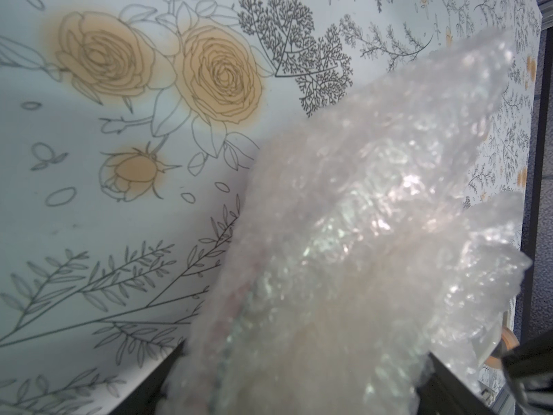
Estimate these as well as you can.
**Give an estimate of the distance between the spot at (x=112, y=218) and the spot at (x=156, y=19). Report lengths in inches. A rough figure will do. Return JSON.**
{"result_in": 3}

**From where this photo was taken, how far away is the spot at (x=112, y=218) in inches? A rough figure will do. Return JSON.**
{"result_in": 4}

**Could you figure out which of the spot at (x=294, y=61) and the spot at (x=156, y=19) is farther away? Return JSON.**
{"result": "spot at (x=294, y=61)"}

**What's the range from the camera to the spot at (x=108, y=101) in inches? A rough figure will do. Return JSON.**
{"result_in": 4}

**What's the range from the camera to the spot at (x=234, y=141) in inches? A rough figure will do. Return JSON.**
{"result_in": 5}

